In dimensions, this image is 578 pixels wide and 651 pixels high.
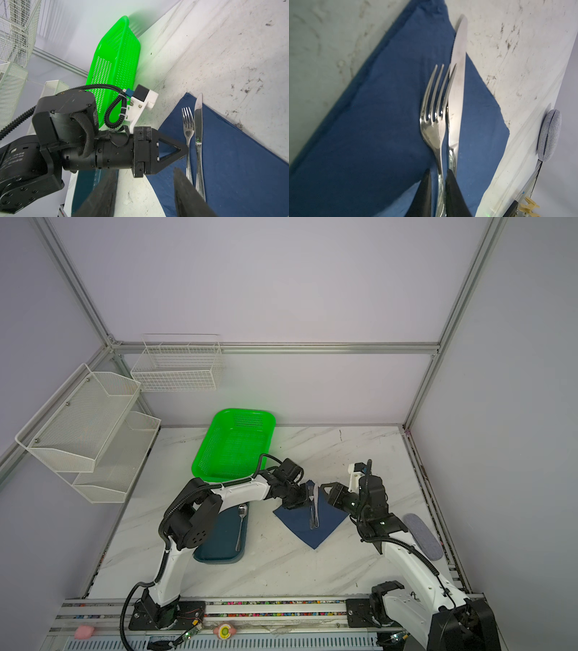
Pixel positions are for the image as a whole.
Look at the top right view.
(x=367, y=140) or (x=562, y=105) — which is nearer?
(x=367, y=140)

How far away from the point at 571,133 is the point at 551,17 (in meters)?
0.40

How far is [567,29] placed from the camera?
222 mm

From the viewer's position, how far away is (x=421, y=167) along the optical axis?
0.311 feet

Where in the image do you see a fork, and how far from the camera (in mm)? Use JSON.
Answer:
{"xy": [432, 116], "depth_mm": 88}

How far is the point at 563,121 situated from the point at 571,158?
0.13 m

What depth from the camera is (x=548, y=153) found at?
31.8 centimetres

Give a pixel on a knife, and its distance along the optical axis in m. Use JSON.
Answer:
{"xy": [457, 75], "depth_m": 0.091}

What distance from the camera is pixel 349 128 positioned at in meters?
0.06

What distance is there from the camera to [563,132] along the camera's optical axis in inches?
15.09

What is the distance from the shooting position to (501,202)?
273 millimetres

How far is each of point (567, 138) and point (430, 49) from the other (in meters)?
0.56

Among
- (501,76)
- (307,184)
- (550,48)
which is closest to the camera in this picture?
(307,184)

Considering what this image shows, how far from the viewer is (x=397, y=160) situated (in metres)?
0.08

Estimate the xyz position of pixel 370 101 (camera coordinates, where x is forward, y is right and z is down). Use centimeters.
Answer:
(6.3, -3.1, -0.3)

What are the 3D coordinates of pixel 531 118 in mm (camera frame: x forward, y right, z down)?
(240, 202, 19)

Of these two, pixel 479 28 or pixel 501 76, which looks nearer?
pixel 479 28

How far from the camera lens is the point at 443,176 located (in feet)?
0.37

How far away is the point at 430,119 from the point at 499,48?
0.314 ft
